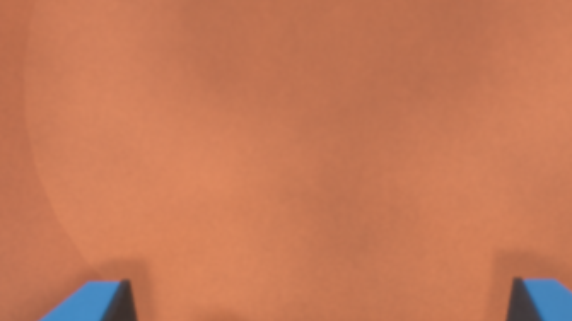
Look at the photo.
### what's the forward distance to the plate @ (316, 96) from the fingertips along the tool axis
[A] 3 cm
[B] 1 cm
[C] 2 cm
B

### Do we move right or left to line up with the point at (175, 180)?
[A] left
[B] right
A

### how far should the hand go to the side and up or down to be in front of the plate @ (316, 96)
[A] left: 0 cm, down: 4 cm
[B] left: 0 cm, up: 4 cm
B

